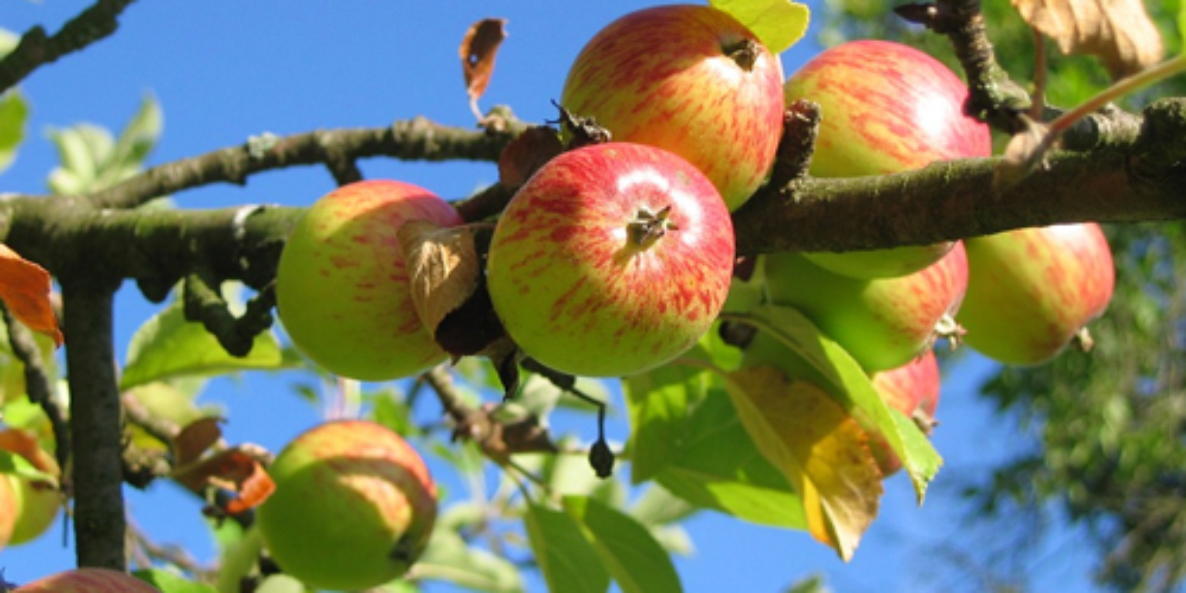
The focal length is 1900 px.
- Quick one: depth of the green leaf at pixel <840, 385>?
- Relative to the camera, the green leaf at pixel <840, 385> sits at a depth of 22.2 inches.
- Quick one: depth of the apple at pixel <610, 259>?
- Relative to the camera, the apple at pixel <610, 259> sits at a depth of 18.0 inches.
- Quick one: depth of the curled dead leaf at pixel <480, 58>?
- Relative to the camera, the curled dead leaf at pixel <480, 58> sits at a depth of 23.4 inches.
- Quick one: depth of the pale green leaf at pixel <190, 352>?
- Relative to the camera, the pale green leaf at pixel <190, 352> sits at a depth of 29.3 inches.
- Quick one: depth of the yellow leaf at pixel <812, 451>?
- Relative to the camera, the yellow leaf at pixel <812, 451> sits at a depth of 23.1 inches.
